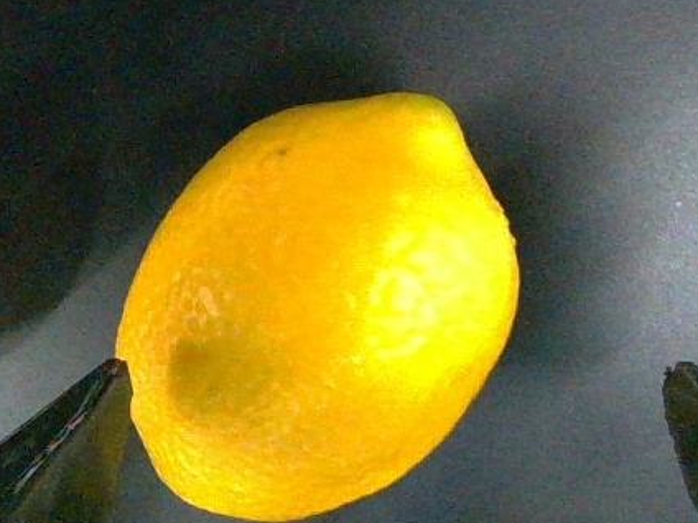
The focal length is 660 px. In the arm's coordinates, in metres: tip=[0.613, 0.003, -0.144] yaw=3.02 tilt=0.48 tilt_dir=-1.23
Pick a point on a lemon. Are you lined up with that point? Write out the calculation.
Lemon: at (318, 310)
Spot straight below the gripper: (391, 386)
Offset right in the image: about -0.011 m
Offset up in the image: about 0.013 m
Image right, in the arm's axes = (cos(yaw), sin(yaw)) = (cos(3.02), sin(3.02)) = (-0.993, 0.121)
Image up, in the arm's axes = (-sin(yaw), cos(yaw)) = (-0.121, -0.993)
Move = offset right * image right + offset up * image up = -0.011 * (-0.993, 0.121) + 0.013 * (-0.121, -0.993) = (0.009, -0.014) m
Goal = tip + move = (0.613, 0.003) + (0.009, -0.014) = (0.622, -0.011) m
Length of the move = sqrt(0.009^2 + (-0.014)^2) = 0.017 m
Lined up (within 0.02 m)? 0.017 < 0.02, so yes
